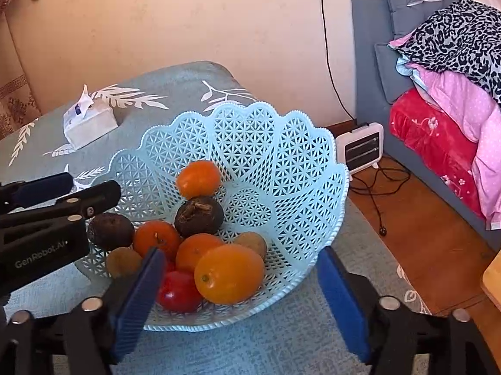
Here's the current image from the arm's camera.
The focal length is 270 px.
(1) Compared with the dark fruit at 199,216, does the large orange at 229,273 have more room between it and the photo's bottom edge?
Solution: no
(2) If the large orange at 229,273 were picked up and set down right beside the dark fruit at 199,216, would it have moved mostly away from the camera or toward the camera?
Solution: away from the camera
